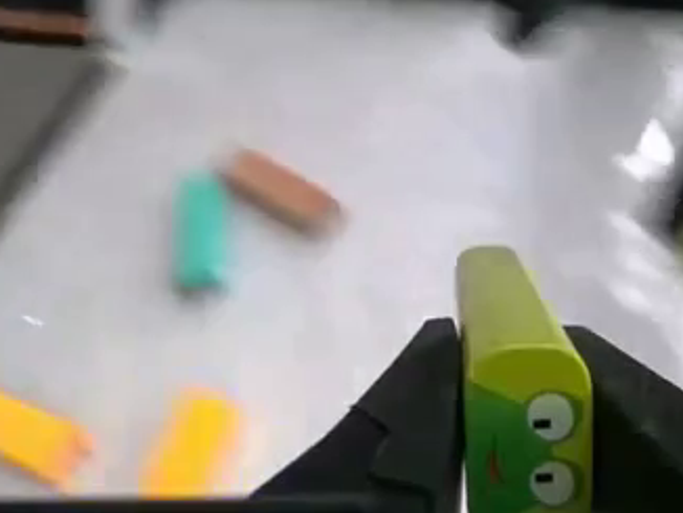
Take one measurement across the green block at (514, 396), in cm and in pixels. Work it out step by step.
Physical span ≈ 1.5 cm
Opposite edges: (463, 399), (590, 393)
Span in pixels = √((590 − 463)² + (399 − 393)²) = 127 px
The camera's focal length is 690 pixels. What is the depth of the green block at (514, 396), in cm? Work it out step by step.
Depth = focal length × physical span / span in pixels = 690 × 1.5 / 127 = 8.1 cm
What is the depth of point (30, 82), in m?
0.488
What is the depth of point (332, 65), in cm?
47.9
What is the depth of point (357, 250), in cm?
37.8
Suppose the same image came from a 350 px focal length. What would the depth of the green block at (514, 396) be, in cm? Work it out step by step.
Depth = focal length × physical span / span in pixels = 350 × 1.5 / 127 = 4.1 cm
